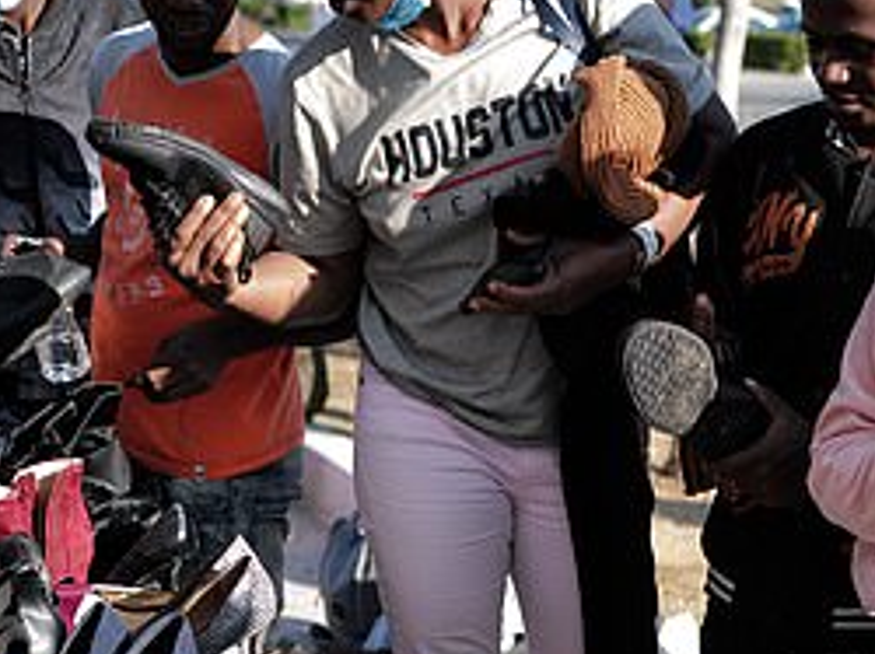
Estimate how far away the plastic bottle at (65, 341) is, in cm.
360.7
